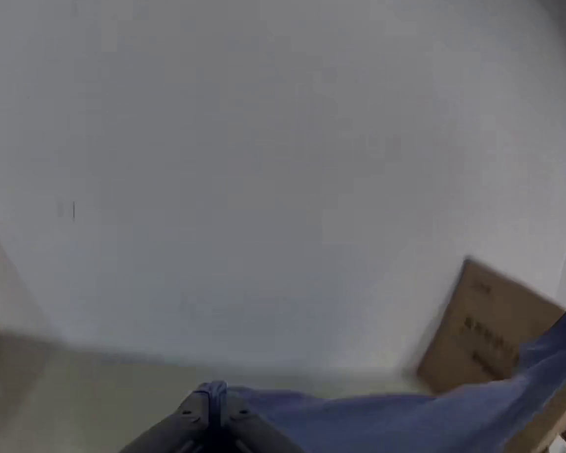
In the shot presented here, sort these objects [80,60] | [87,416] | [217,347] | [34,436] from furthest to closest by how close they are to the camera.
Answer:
[217,347] > [80,60] > [87,416] > [34,436]

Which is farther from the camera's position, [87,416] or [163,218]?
[163,218]

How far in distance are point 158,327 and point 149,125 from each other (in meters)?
0.50

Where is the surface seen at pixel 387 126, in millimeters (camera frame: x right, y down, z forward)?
(281, -262, 691)

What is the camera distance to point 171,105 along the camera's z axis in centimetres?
54.2

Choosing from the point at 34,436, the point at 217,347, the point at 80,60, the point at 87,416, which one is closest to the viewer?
the point at 34,436

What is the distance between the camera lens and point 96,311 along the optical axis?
0.58 m

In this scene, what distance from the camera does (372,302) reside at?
31.53 inches

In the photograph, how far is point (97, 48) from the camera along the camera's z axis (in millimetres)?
463

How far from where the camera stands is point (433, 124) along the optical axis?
730 mm

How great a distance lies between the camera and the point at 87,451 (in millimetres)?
272

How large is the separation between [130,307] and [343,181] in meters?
0.62

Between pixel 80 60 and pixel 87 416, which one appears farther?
pixel 80 60

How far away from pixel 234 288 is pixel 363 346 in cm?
47.9

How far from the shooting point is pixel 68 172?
498 mm

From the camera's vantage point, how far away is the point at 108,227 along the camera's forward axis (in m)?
0.55

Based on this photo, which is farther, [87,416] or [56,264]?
[56,264]

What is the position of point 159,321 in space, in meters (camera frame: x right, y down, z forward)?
(-0.310, 0.240, 0.632)

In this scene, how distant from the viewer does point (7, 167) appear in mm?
439

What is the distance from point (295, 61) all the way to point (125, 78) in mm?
381

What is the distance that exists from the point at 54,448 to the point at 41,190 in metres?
0.56

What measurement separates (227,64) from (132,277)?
54.7 centimetres

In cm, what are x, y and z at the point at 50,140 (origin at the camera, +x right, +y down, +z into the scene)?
(-50.3, -22.7, 46.9)
